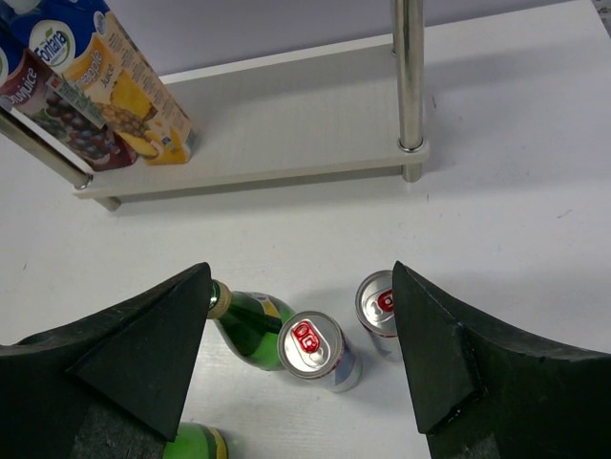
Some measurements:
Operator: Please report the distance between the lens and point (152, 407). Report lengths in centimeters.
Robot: 9.7 centimeters
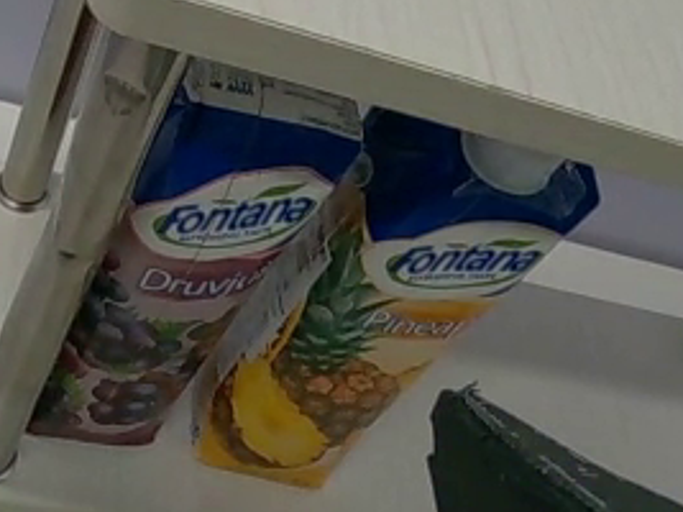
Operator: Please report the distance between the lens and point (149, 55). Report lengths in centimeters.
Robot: 24.6 centimeters
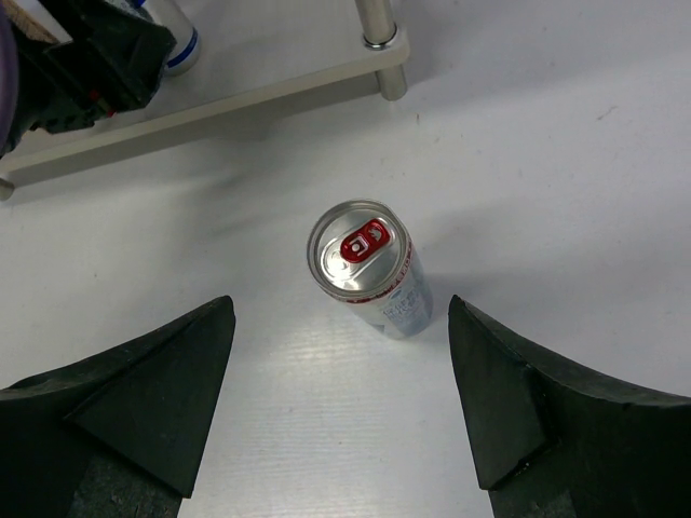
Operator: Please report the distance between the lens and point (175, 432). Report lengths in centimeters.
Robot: 10.2 centimeters
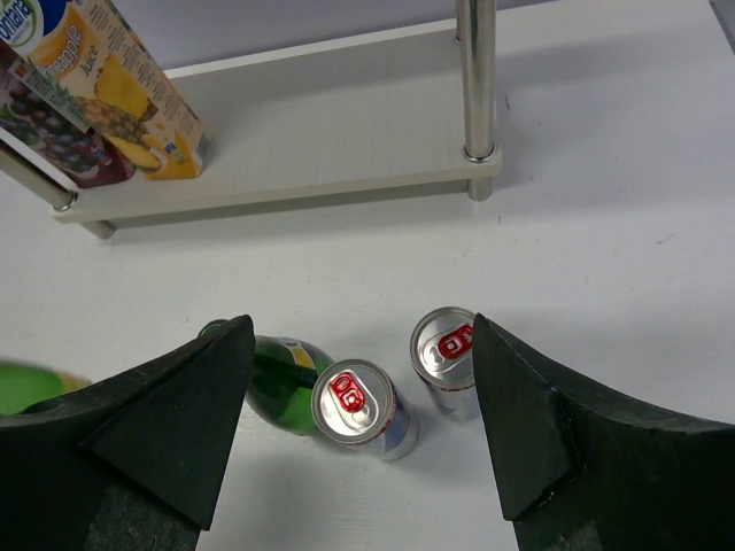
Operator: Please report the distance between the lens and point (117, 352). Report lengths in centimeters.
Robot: 48.3 centimeters
